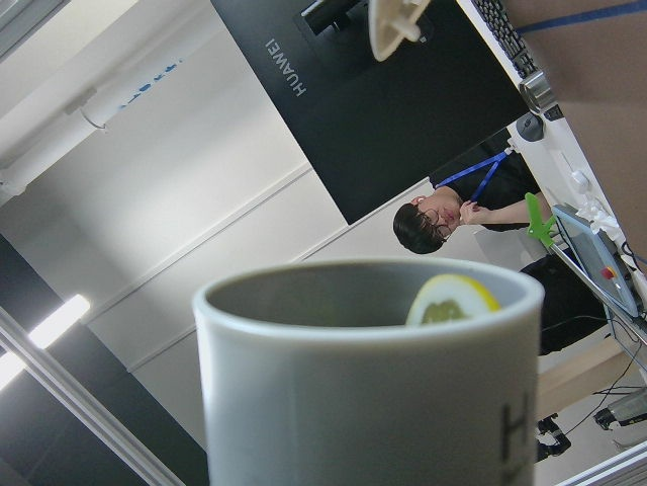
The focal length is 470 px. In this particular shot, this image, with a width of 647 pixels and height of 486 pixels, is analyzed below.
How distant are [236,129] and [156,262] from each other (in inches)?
36.84

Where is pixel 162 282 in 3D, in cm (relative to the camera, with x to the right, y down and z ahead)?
(-98.4, 25.2, 283.3)

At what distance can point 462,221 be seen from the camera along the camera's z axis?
5.433 ft

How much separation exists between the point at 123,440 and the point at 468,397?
93.0 cm

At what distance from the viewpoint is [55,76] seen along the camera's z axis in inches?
75.81

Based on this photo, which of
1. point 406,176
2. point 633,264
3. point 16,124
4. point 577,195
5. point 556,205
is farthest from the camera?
point 16,124

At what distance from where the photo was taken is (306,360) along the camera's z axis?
8.6 cm

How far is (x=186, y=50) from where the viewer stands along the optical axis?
2.142 meters

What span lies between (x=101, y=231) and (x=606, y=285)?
2552 mm

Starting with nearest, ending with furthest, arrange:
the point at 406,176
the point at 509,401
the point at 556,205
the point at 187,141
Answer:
the point at 509,401, the point at 406,176, the point at 556,205, the point at 187,141

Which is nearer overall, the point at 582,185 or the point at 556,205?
the point at 582,185

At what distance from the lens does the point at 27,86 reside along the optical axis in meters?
1.923

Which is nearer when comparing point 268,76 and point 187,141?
point 268,76

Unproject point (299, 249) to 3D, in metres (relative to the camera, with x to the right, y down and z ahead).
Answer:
(-0.149, 0.049, 2.777)

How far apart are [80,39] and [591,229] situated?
1.945 meters

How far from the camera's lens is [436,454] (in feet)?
0.289

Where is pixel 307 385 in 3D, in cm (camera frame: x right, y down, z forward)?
(-0.3, 2.7, 8.7)

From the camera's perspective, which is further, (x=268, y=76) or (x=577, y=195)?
(x=577, y=195)

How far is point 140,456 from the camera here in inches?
34.08

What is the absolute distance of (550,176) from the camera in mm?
1266

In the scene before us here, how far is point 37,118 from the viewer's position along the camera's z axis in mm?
2132

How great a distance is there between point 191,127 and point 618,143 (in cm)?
233.6

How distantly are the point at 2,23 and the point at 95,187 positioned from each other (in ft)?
7.162
